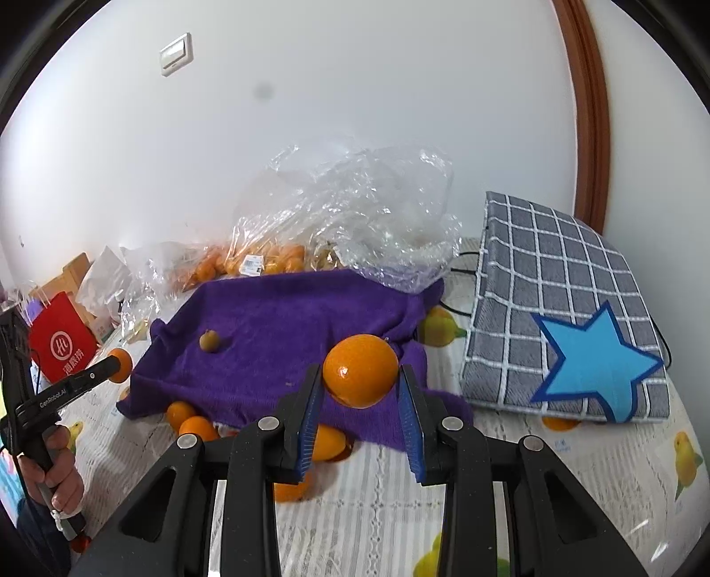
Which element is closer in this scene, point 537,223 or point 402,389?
point 402,389

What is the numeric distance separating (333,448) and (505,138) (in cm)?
53.3

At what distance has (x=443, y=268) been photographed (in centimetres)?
29.6

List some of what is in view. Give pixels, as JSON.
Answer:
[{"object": "blue star", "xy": [596, 362]}, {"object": "red bag", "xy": [60, 344]}]

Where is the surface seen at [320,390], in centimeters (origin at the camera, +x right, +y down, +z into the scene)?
(-1.6, 3.4, 10.1)

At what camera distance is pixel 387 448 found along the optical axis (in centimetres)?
19.4

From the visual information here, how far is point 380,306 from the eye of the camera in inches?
12.94

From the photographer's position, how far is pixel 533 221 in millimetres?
319

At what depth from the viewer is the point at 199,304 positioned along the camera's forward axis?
372mm

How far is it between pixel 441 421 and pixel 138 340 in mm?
494

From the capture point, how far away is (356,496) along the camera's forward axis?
0.535 feet

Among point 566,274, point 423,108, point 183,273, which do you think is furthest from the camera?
point 183,273

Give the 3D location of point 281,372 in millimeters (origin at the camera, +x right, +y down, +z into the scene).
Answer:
(-82, 72, 269)

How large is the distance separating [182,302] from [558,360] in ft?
1.85

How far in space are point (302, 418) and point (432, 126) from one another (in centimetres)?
48.4

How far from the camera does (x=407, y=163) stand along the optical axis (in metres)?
0.27

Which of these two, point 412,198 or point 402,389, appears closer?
point 402,389

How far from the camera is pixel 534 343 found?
8.84 inches
